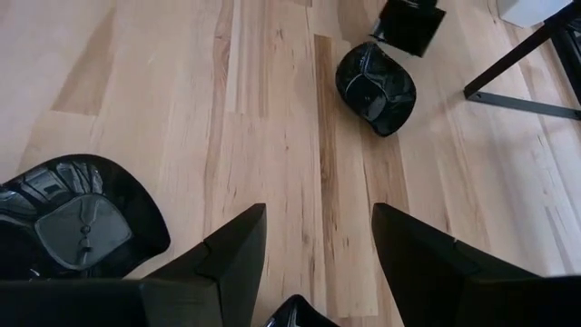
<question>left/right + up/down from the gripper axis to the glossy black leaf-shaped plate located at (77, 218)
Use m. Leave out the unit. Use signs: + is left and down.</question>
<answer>[0.157, 0.047]</answer>
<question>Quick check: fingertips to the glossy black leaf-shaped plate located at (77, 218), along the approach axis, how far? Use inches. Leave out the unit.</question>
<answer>2.9</answer>
